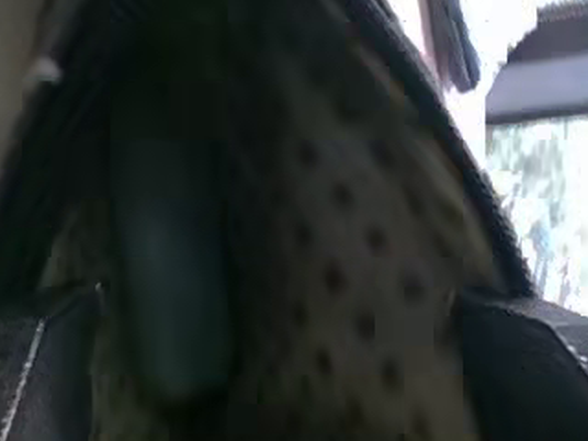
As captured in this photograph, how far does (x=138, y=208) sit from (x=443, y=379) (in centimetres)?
6.3

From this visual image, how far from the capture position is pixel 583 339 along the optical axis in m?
0.078

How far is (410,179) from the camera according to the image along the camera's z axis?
110 millimetres

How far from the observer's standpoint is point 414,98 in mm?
103

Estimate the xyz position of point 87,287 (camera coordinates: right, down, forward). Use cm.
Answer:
(-2.9, 0.9, 10.0)

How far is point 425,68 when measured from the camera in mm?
103

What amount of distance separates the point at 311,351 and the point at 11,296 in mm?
61

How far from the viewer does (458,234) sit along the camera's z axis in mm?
106

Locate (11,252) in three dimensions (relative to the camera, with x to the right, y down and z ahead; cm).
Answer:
(-4.1, 0.5, 10.2)

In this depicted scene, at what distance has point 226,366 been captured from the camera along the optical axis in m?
0.155

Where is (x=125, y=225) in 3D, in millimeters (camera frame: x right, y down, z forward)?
(-32, 1, 136)

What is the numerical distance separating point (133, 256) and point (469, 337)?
6.8 centimetres

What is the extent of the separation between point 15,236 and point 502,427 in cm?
7.0

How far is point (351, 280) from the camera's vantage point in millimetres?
132

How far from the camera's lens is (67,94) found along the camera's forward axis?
99mm

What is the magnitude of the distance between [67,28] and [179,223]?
55 millimetres

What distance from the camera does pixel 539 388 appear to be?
8.0cm
